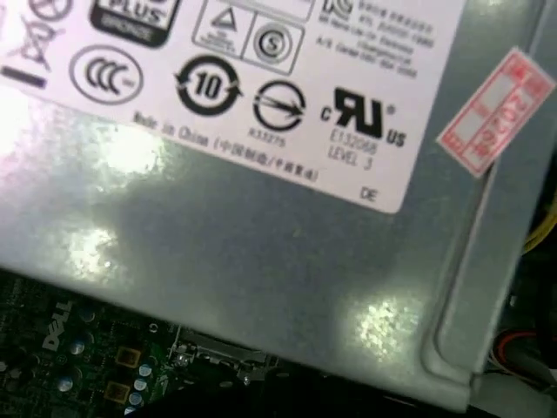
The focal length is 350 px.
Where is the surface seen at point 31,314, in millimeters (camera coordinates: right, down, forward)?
(-126, 52, 174)

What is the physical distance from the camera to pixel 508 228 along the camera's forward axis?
0.133 feet

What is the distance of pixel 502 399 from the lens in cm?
20.3

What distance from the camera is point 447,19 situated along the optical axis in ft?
0.13

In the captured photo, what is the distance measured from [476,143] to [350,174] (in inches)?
0.62

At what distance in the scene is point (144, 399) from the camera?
173mm

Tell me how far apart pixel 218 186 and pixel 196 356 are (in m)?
0.16

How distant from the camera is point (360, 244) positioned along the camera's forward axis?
3.9 cm

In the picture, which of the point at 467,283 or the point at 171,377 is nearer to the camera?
the point at 467,283

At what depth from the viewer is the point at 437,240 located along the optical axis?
40 mm

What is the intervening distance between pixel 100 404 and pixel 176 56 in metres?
0.20

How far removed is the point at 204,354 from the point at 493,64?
0.575 ft

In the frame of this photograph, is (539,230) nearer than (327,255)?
No

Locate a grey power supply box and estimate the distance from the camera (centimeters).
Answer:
[261, 252], 3.9 centimeters

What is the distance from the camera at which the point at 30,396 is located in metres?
0.17

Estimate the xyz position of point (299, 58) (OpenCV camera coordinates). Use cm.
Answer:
(0.2, -1.7, 3.9)

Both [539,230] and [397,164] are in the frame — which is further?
[539,230]

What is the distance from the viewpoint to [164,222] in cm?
3.8
